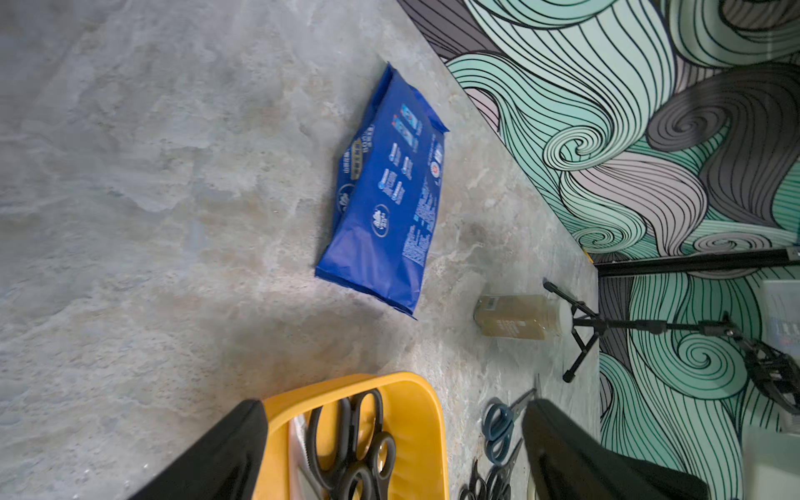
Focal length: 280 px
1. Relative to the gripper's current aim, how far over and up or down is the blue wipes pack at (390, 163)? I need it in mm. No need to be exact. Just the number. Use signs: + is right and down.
-4, -42
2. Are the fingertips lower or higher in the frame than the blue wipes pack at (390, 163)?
lower
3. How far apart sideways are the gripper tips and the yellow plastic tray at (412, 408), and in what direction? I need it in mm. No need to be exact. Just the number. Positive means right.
+15
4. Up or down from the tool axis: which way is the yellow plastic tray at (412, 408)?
down
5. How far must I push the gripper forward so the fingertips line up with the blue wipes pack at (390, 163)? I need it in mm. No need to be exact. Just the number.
202
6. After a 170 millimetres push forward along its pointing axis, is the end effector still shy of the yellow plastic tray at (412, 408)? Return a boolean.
false
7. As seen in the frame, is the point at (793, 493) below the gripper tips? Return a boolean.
true
